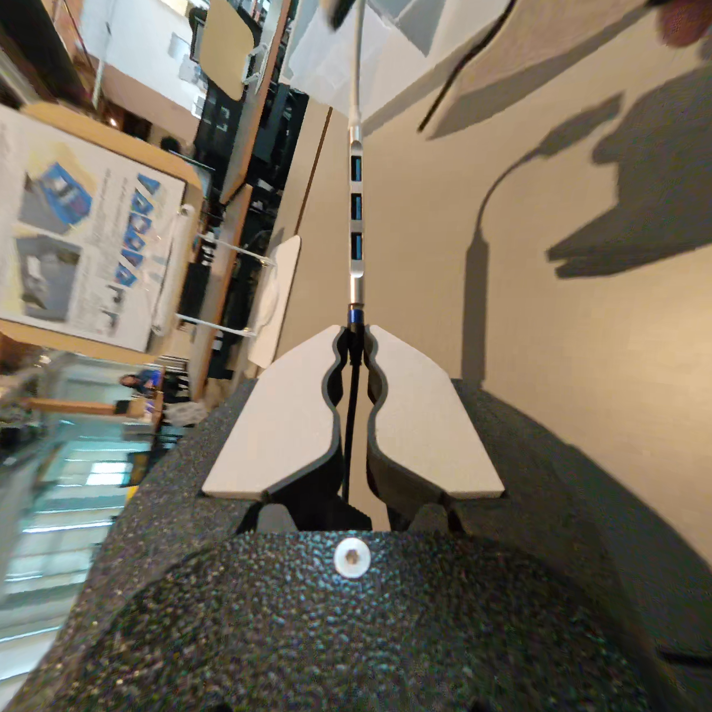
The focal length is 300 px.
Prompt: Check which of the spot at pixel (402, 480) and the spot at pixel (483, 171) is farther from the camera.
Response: the spot at pixel (483, 171)

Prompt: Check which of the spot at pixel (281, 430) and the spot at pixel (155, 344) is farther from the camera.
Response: the spot at pixel (155, 344)

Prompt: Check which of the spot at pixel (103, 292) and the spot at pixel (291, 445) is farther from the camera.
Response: the spot at pixel (103, 292)

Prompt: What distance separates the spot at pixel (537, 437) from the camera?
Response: roughly 0.141 metres

